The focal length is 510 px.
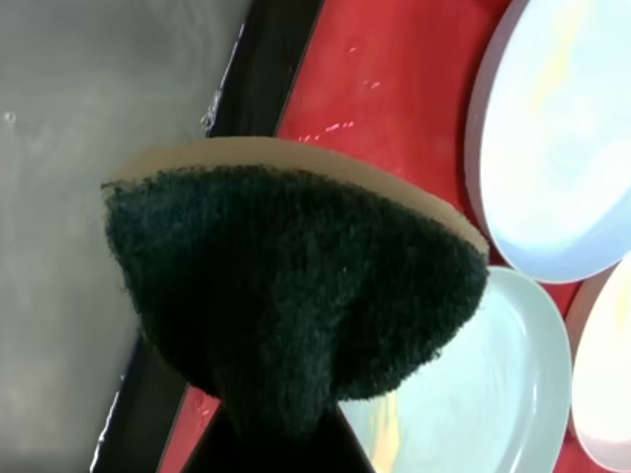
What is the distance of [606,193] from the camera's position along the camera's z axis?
31.1 centimetres

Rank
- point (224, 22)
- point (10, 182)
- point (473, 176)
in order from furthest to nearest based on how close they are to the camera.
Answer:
point (473, 176), point (224, 22), point (10, 182)

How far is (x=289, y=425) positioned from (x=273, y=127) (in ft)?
0.34

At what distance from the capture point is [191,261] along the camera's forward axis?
0.07 metres

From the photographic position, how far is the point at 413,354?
8.1cm

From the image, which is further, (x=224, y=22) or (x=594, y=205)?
(x=594, y=205)

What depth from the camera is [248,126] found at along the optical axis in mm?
165

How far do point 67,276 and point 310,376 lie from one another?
0.13m

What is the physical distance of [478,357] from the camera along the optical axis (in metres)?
0.28

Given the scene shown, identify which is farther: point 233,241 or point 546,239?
point 546,239

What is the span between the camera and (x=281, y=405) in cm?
7.1

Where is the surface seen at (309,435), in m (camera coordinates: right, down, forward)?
(-0.001, 0.028, 0.072)

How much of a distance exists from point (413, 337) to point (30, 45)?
143mm

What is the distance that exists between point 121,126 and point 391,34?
4.69 inches

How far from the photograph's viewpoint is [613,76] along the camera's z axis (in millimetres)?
287

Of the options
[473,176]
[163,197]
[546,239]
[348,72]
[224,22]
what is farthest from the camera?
[546,239]

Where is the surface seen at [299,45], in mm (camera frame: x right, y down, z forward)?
(-5, -59, 154)

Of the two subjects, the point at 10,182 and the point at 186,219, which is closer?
the point at 186,219

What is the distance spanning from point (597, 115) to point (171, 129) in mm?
242

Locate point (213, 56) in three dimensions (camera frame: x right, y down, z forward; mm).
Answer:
(-37, -64, 177)

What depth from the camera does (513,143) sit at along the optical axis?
0.864ft

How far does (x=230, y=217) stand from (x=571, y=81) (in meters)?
0.26

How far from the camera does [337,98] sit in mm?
208
